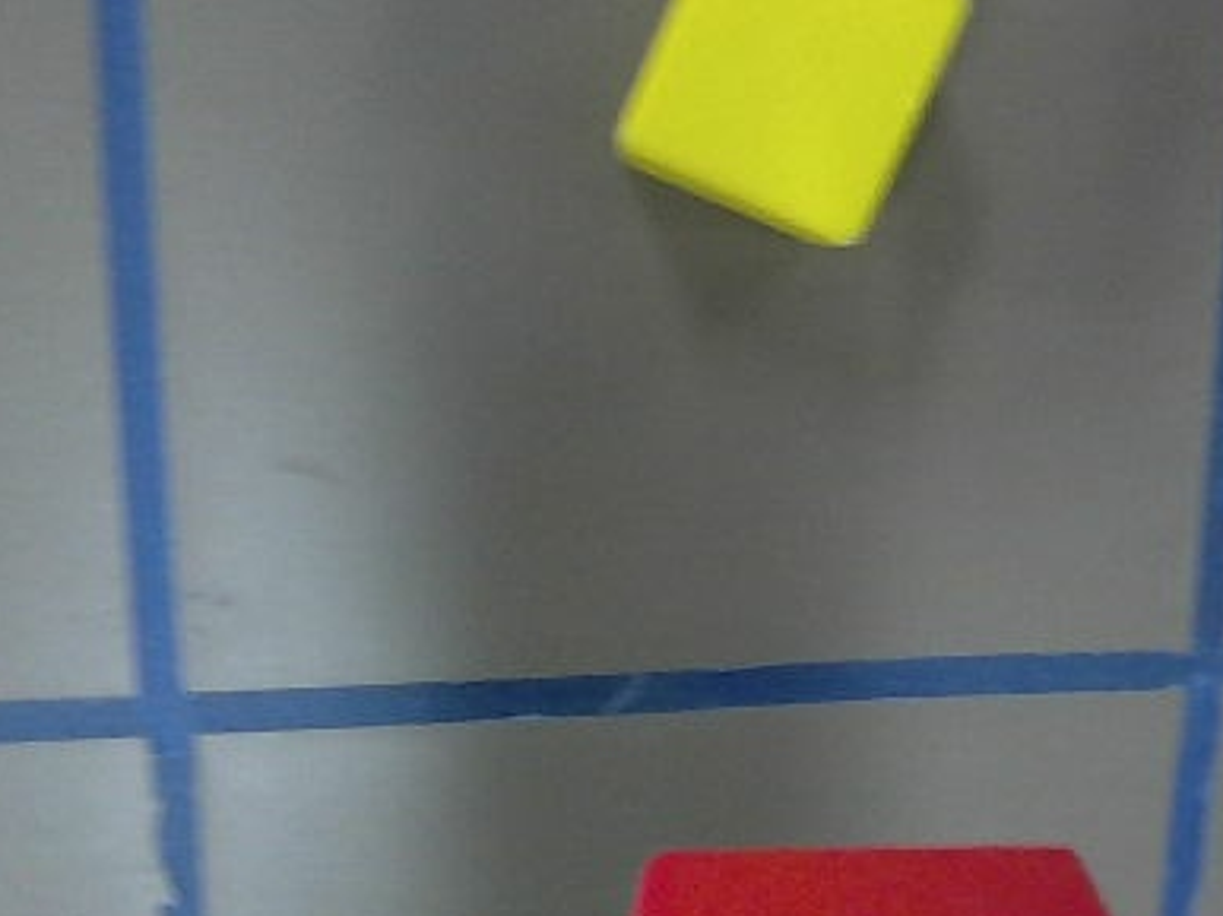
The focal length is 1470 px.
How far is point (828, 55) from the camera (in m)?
0.27
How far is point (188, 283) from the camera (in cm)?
31.1
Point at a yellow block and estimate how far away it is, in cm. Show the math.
Position in the image: (803, 45)
Edges: (662, 15), (913, 129)
Span in the image = √((913 − 662)² + (129 − 15)²) = 276 px
Physical span ≈ 5.0 cm
Depth = focal length × physical span / span in the image = 1470 × 5.0 / 276 = 26.6 cm
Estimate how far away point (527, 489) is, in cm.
32.7
